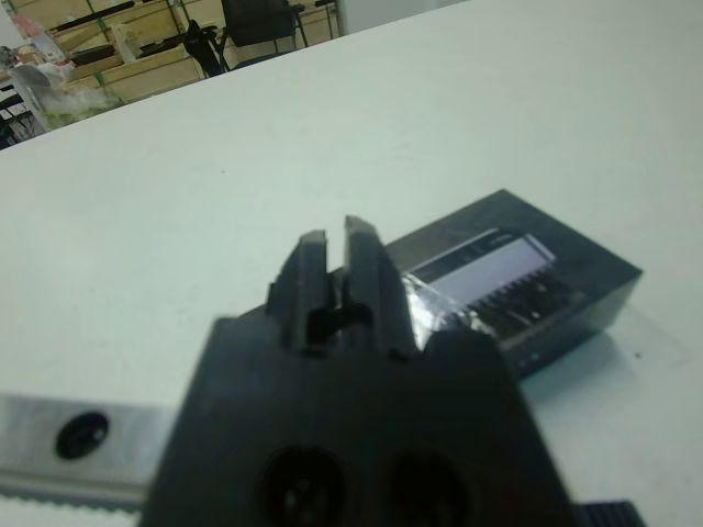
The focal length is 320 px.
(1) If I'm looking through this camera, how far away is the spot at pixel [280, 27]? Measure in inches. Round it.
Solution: Looks like 74 in.
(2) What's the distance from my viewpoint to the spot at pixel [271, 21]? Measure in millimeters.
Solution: 1886 mm.
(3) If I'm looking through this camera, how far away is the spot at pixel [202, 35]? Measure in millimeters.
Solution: It's roughly 2001 mm from the lens.
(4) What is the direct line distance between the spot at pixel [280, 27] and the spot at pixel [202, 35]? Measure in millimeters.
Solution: Close to 519 mm.
